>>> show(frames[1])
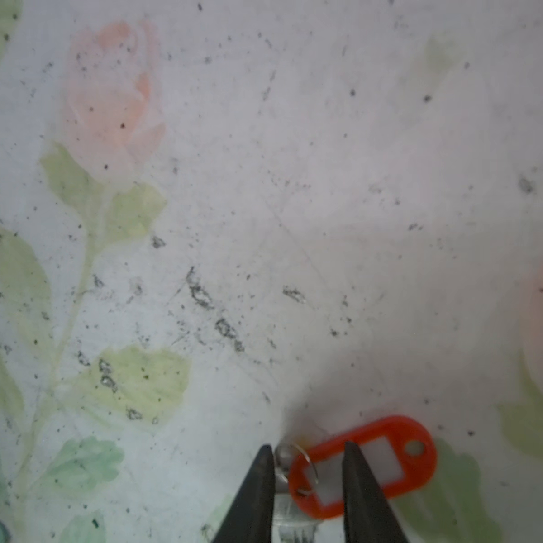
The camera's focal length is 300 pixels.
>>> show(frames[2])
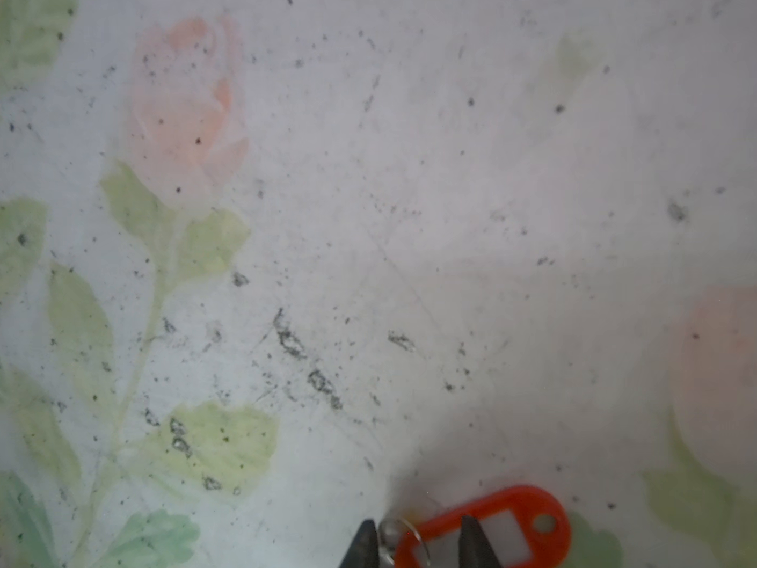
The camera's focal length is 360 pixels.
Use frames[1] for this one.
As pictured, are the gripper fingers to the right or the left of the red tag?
left
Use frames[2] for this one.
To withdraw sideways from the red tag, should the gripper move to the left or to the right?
left
